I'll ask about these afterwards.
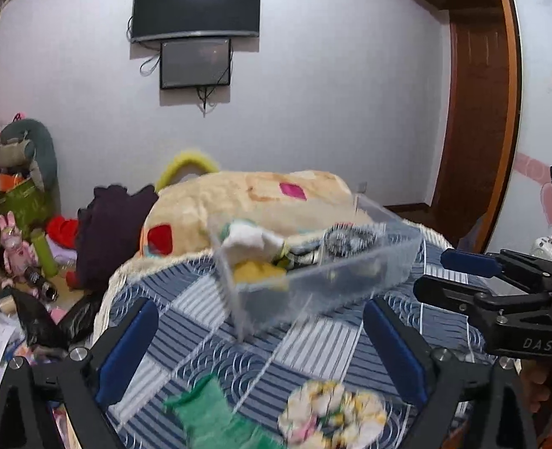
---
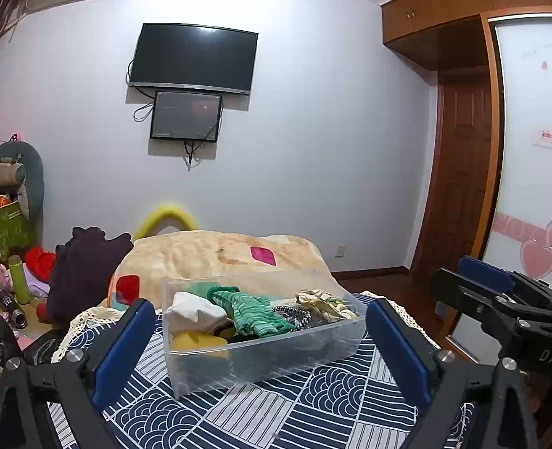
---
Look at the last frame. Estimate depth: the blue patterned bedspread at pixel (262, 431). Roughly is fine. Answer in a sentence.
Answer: By my estimate, the blue patterned bedspread at pixel (262, 431) is 0.20 meters from the camera.
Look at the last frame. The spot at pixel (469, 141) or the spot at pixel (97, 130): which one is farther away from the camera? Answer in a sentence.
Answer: Comparing the spot at pixel (97, 130) and the spot at pixel (469, 141), the more distant object is the spot at pixel (469, 141).
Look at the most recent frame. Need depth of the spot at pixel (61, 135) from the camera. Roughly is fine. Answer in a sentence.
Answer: From the lens, the spot at pixel (61, 135) is about 1.10 meters away.
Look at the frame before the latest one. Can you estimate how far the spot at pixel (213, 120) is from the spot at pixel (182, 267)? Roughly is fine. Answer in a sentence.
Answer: As the crow flies, the spot at pixel (182, 267) to the spot at pixel (213, 120) is 1.27 meters.
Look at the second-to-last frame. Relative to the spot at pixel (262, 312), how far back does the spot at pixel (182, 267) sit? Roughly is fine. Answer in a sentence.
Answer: Along the optical axis, the spot at pixel (182, 267) is offset behind the spot at pixel (262, 312) by 0.11 meters.
